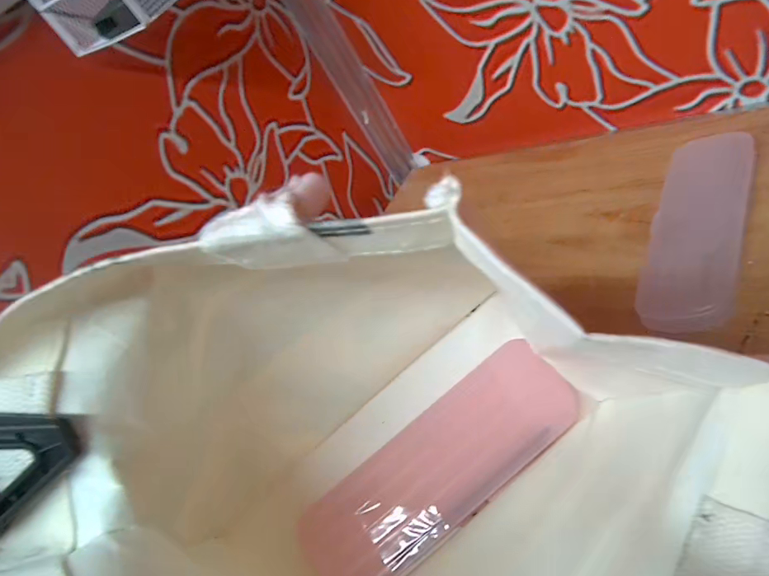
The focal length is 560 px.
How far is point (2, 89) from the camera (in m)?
0.512
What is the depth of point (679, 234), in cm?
51.0
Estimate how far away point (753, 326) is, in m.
0.417
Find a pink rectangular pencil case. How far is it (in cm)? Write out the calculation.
Pixel: (438, 469)
Edges: (400, 431), (473, 514)
Apparent size = √((473 − 400)² + (514 − 431)²) = 111 px
Actual size ≈ 7.2 cm
Depth = focal length × actual size ÷ apparent size = 560 × 7.2 ÷ 111 = 36.3 cm
